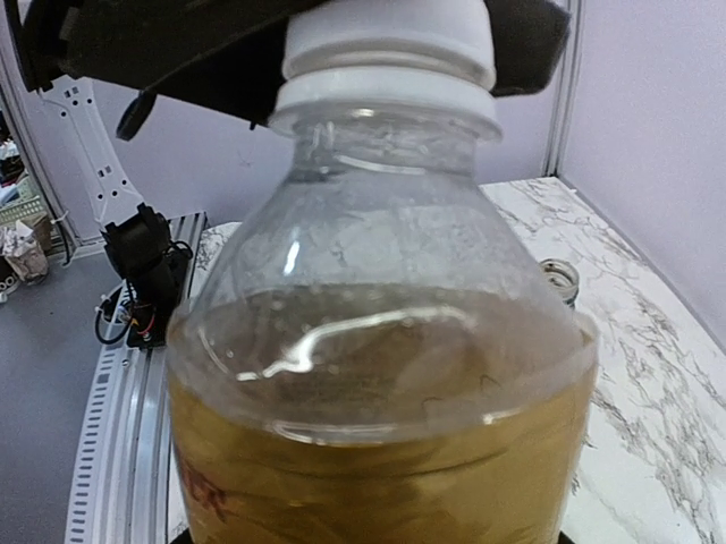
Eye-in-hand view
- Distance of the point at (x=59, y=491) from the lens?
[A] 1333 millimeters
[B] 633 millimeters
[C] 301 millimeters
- [C]
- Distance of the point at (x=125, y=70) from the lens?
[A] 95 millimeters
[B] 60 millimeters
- [B]
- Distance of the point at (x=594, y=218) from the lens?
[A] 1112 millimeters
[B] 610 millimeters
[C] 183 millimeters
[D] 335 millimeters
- [B]
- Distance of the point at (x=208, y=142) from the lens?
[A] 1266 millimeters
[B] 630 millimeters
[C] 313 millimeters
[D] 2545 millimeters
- [B]
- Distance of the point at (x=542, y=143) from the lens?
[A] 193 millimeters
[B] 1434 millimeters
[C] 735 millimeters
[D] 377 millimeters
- [C]
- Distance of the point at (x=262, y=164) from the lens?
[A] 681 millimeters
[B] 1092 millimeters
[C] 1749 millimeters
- [A]
